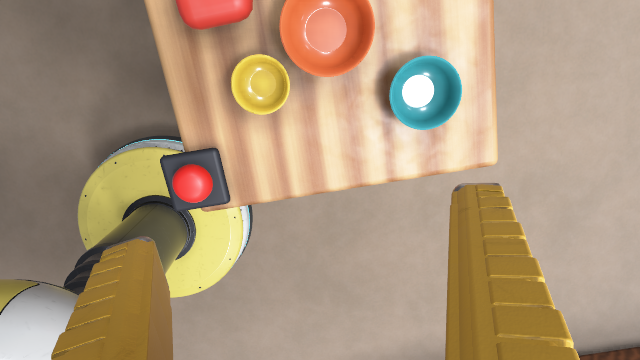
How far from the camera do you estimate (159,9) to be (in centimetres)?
44.7

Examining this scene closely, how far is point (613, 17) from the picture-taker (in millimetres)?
1201

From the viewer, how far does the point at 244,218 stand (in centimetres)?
112.7

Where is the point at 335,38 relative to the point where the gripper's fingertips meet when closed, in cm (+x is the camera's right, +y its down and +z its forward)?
(2.4, -18.9, 28.8)

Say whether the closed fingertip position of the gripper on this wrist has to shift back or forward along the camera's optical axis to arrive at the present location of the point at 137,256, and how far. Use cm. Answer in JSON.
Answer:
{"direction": "back", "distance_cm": 2.4}

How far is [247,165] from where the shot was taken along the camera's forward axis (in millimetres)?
503

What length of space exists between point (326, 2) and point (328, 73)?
3.27 inches

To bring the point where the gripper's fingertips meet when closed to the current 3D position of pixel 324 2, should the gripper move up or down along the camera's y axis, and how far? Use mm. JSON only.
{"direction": "up", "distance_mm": 224}

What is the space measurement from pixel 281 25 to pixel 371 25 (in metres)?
0.094

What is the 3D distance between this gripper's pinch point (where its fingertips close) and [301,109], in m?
0.337

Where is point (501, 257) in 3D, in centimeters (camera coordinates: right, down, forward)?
(4.7, 2.0, 10.2)

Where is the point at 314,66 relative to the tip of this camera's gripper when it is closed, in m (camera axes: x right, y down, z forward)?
(-0.001, -0.154, 0.279)

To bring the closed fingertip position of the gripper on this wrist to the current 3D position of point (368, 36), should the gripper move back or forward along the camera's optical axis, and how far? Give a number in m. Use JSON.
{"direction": "forward", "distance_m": 0.256}

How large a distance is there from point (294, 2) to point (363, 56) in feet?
0.305

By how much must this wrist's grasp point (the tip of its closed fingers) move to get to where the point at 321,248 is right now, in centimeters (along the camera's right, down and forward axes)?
(1.1, 21.8, 123.5)

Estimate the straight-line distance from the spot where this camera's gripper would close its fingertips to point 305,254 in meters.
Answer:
1.265

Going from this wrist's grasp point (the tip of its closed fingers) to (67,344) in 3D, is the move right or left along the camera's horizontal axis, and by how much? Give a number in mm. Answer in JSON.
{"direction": "left", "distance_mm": 56}

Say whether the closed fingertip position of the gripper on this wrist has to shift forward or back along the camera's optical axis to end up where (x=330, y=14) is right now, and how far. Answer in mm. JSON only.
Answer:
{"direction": "forward", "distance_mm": 280}

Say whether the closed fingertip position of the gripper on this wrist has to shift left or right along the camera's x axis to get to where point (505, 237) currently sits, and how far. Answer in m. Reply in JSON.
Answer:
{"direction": "right", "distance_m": 0.058}

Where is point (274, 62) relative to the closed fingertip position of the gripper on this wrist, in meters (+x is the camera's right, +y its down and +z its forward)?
(-0.045, -0.156, 0.272)
